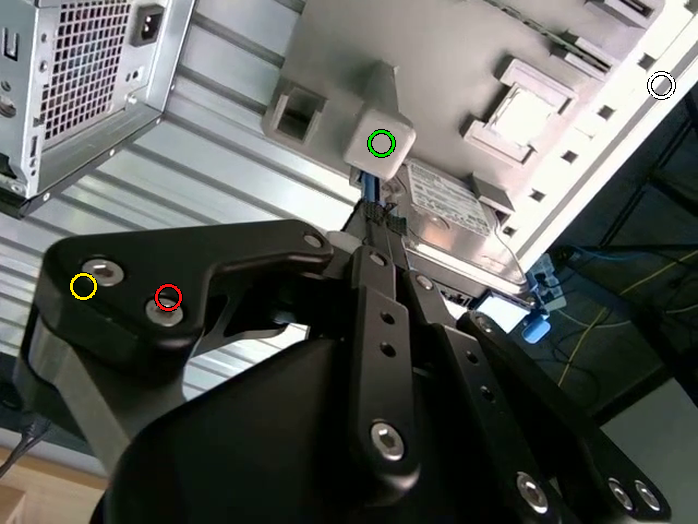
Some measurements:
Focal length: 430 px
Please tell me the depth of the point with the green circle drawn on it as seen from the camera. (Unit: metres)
0.204 meters.
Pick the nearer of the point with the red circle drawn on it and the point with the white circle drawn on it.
The point with the red circle drawn on it.
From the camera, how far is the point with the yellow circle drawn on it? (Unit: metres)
0.068 meters.
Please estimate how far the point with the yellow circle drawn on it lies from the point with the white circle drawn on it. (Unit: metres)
0.392 meters.
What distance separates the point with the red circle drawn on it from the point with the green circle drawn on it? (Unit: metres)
0.151 meters.
